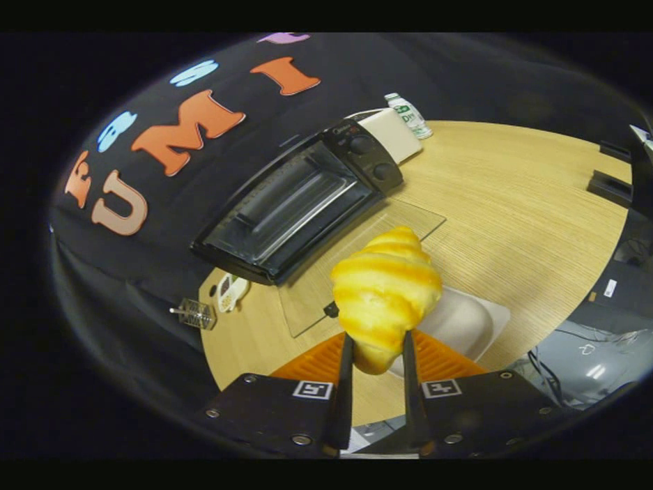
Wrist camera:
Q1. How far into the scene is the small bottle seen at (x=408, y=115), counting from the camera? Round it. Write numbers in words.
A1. forty-two centimetres

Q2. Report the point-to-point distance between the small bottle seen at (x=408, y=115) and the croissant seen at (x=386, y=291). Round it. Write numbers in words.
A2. fifty centimetres

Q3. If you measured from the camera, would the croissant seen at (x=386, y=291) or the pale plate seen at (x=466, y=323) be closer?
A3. the croissant

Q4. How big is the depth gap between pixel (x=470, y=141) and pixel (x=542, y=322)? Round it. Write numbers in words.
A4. twenty-three centimetres

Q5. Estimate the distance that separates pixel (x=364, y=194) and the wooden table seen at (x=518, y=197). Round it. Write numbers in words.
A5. twenty-five centimetres

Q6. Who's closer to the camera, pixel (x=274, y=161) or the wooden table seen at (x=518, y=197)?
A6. the wooden table seen at (x=518, y=197)

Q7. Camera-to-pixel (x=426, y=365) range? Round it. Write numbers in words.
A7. eight centimetres

